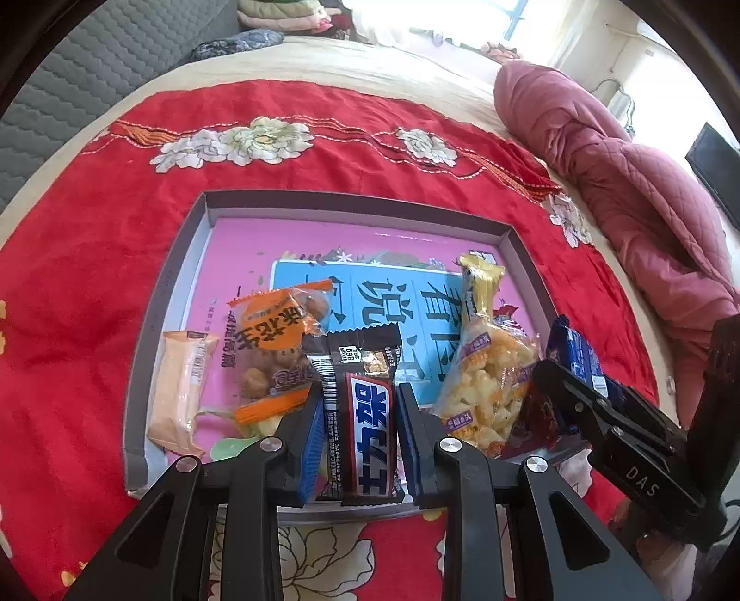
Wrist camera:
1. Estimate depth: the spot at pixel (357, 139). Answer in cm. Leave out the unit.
31.6
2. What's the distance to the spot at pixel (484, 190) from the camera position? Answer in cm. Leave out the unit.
33.1
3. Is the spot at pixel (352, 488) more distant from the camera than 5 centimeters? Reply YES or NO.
YES.
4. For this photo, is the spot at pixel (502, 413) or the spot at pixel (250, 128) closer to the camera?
spot at pixel (502, 413)
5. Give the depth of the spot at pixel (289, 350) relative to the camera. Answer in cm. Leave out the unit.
13.4
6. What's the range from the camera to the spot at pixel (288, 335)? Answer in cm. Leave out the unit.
13.9
